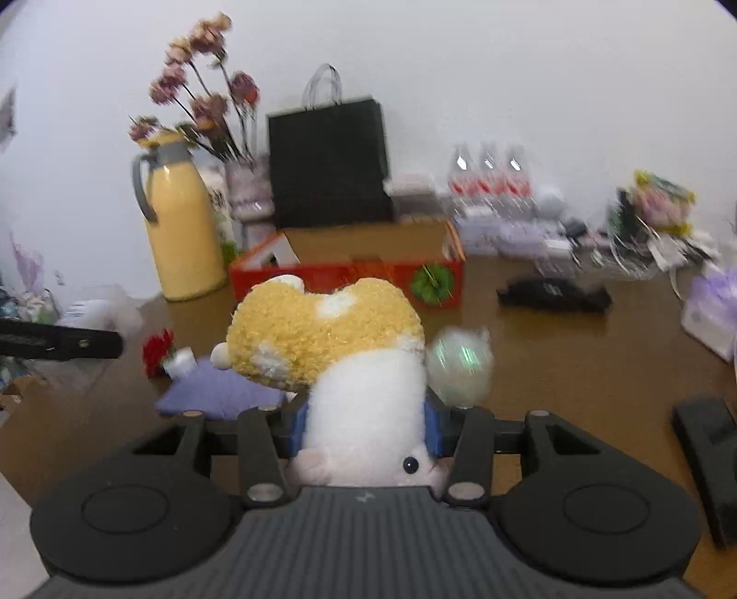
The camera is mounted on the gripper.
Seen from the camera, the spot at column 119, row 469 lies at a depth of 0.05 m.
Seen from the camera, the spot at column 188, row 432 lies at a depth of 0.07 m.
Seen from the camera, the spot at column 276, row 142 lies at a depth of 0.66 m.
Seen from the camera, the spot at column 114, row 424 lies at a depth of 0.28 m.
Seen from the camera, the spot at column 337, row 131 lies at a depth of 0.63 m.
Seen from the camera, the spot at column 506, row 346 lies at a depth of 0.36 m.
